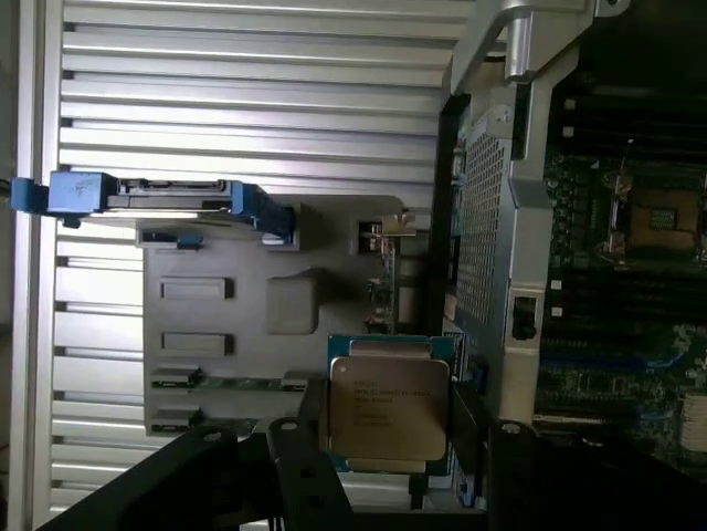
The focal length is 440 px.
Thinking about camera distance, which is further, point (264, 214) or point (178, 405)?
point (178, 405)

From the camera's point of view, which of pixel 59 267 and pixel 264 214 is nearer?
pixel 264 214

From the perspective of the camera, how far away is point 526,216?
19.5 cm

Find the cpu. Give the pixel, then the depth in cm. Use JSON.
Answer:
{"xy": [387, 404], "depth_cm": 14.0}

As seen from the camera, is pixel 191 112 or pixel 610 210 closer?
pixel 610 210

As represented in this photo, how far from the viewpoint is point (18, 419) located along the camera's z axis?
37.8 cm

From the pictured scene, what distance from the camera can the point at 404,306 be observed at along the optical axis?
14.48 inches

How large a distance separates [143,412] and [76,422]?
0.204ft

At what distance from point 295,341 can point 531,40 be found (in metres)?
0.27

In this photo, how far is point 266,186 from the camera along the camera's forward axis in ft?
1.21

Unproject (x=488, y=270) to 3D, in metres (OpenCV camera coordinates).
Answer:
(0.072, 0.000, 0.230)

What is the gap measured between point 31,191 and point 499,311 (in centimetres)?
23.3

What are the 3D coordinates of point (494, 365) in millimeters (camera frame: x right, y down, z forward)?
(68, 46, 209)

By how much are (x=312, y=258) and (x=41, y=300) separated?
0.24m

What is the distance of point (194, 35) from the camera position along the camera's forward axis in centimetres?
36.4

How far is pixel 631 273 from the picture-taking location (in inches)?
13.53

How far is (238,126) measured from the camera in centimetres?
36.6

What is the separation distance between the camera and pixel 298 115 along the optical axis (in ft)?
1.19
